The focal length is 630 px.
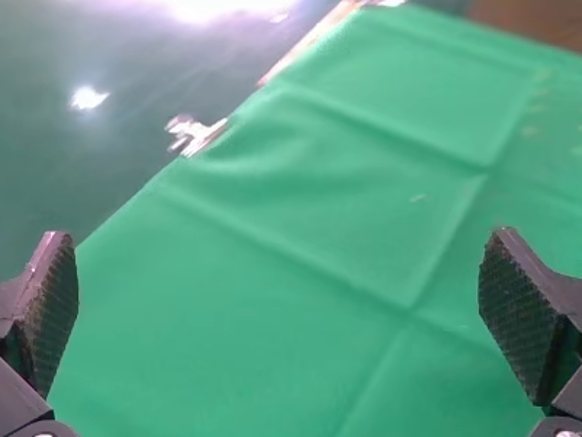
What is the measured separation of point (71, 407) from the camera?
50.6 centimetres

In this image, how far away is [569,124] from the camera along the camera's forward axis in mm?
899

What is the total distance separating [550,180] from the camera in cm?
80.8

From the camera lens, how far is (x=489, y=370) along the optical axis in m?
0.60

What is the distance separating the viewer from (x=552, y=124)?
894mm

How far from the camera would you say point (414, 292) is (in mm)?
657
